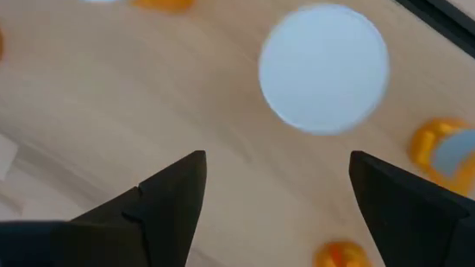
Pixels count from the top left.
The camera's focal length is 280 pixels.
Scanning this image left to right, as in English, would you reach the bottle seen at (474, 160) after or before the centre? after
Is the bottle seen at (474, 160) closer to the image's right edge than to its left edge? yes
